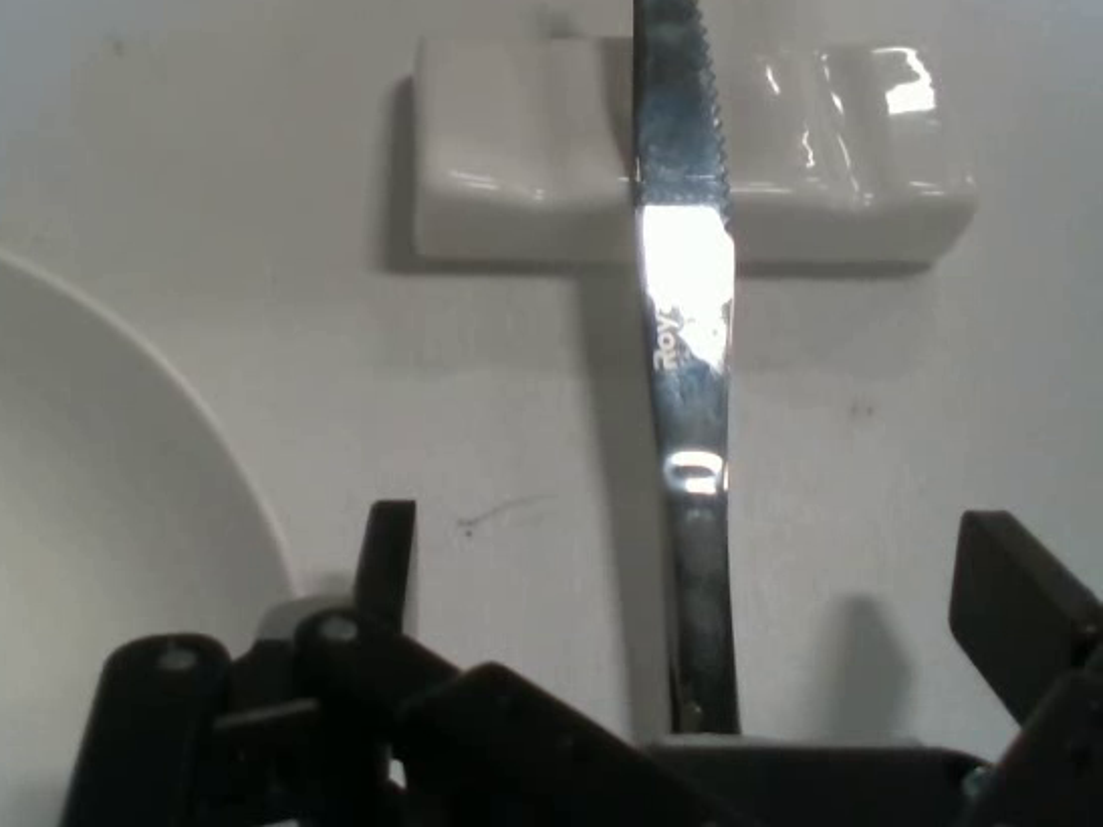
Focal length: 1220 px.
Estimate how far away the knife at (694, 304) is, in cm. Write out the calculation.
Actual size ~ 1.6 cm
Endpoints: (643, 308), (733, 301)
Apparent size = sqrt((733 - 643)**2 + (308 - 301)**2) = 90 px
Depth = focal length * actual size / apparent size = 1220 * 1.6 / 90 = 21.7 cm
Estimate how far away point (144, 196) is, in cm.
23.6
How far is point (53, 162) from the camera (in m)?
0.237
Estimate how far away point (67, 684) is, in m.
0.195
